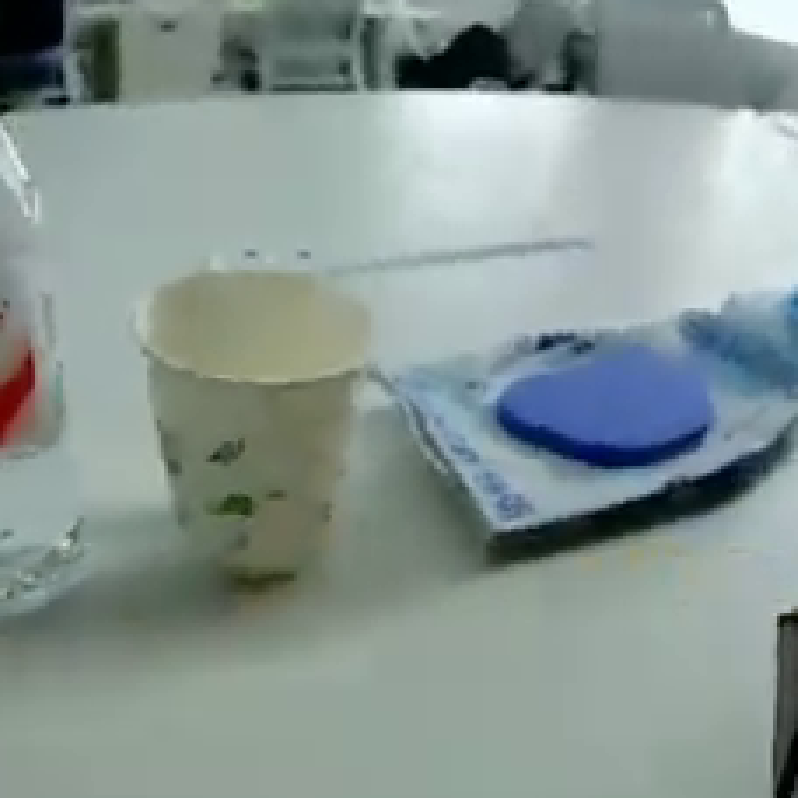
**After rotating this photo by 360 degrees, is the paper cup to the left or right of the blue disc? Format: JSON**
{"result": "left"}

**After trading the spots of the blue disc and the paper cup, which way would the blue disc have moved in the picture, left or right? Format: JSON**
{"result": "left"}

